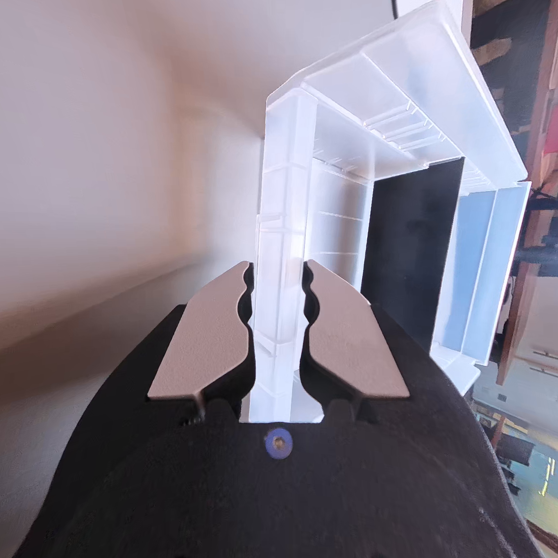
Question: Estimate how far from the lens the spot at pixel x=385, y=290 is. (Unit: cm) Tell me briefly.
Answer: Roughly 23.4cm from the viewpoint.

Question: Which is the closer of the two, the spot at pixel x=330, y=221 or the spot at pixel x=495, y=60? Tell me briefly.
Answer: The spot at pixel x=330, y=221 sits closer.

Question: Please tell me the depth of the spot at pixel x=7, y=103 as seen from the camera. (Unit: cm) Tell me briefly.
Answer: It's 8.9cm away.

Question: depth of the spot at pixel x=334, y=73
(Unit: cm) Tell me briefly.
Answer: About 10.3cm from the camera.

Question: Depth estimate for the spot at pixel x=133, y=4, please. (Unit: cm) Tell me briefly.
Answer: Somewhere near 10.6cm.

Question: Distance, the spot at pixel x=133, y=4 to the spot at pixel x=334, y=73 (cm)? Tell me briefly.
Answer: About 9.6cm.

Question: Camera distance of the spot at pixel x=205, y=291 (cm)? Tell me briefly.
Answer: Close to 10.2cm.

